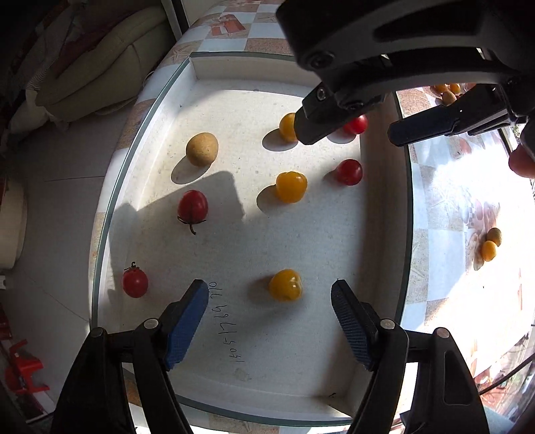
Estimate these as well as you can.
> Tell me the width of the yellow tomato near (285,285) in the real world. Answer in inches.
about 0.8 inches
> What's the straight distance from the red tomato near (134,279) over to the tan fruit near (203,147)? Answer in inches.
about 4.2 inches
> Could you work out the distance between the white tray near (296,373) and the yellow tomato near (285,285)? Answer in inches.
about 2.9 inches
